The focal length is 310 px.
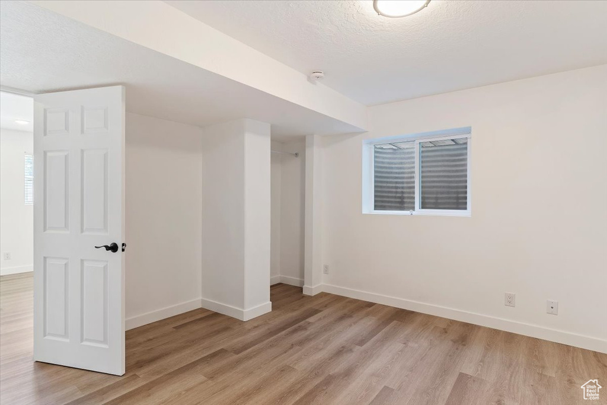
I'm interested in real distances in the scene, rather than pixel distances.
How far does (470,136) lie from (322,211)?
2042 millimetres

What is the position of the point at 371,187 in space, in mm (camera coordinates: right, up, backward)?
(919, 201, -4191)

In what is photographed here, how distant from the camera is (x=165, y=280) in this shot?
134 inches

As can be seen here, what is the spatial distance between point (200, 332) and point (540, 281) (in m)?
3.27

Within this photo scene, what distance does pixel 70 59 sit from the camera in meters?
1.90

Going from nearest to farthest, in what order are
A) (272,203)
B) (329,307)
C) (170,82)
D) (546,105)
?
(170,82), (546,105), (329,307), (272,203)

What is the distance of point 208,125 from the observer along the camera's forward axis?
3670 millimetres

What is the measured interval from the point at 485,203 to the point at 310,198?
2.11m

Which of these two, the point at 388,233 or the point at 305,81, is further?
the point at 388,233

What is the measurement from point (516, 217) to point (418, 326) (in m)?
1.44

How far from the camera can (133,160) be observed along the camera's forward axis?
123 inches

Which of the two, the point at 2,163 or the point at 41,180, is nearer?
the point at 41,180

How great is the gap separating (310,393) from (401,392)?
2.01ft

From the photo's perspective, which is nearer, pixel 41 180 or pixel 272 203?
pixel 41 180

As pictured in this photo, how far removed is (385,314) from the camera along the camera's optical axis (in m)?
3.51

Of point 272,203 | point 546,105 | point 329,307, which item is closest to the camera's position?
point 546,105

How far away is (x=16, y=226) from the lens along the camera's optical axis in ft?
17.4

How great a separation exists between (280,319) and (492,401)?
2.00m

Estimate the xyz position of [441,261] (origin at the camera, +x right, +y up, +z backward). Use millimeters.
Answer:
(1530, -658, -3438)

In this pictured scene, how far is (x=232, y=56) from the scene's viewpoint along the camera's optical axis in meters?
2.24

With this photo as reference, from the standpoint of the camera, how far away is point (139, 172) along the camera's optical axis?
3158 millimetres

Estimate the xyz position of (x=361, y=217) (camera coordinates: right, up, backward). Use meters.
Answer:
(0.75, -0.19, -4.04)

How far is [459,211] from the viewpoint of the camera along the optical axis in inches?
139
